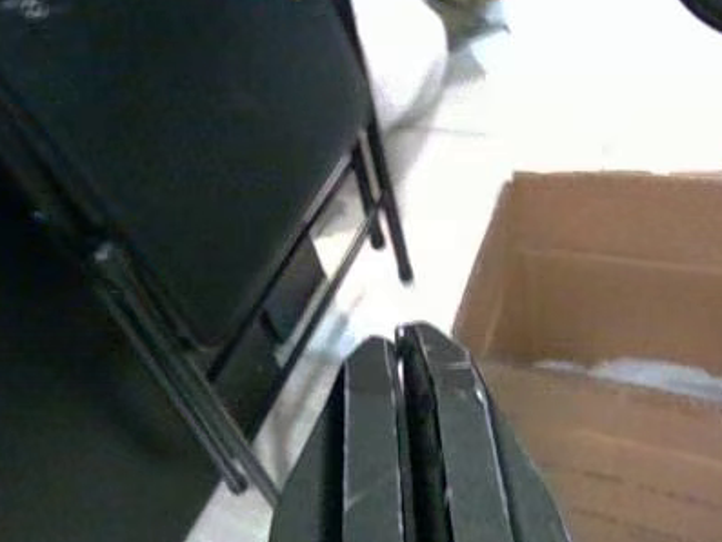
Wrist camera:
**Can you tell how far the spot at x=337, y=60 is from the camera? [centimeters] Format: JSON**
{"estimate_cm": 77.7}

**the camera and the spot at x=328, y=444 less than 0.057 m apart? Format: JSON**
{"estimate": false}

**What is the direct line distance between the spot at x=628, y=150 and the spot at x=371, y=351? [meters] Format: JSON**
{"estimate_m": 1.205}

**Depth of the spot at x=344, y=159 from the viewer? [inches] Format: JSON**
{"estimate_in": 32.4}

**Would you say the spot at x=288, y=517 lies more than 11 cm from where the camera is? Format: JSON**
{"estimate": false}

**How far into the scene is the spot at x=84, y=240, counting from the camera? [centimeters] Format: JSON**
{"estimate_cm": 52.3}

